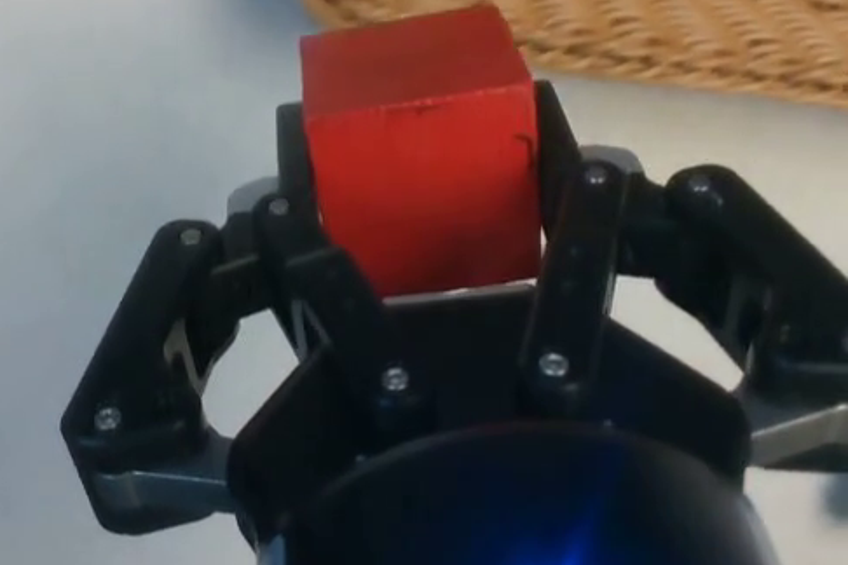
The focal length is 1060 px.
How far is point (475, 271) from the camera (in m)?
0.206
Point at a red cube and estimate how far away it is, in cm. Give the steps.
Pixel: (421, 140)
Endpoints: (312, 174), (537, 135)
Size in the image = √((537 − 312)² + (174 − 135)²) = 228 px
True size ≈ 4.1 cm
Depth = focal length × true size ÷ size in the image = 1060 × 4.1 ÷ 228 = 19.1 cm
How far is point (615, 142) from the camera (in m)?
0.435
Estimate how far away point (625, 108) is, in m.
0.430
